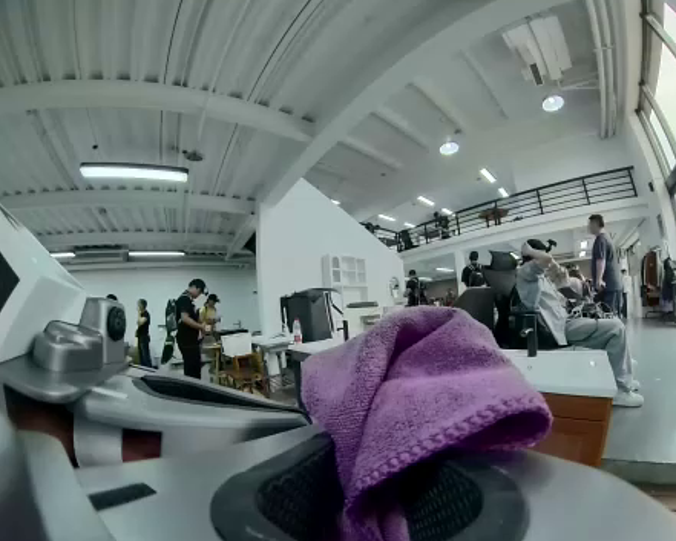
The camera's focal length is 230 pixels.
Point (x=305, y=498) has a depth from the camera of 6 centimeters.
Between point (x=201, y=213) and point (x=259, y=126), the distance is 268 centimeters.
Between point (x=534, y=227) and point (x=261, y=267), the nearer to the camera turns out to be point (x=261, y=267).
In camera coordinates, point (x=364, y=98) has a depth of 176 centimeters.
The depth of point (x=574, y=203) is 385 centimeters.
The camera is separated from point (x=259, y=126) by 206 centimeters.
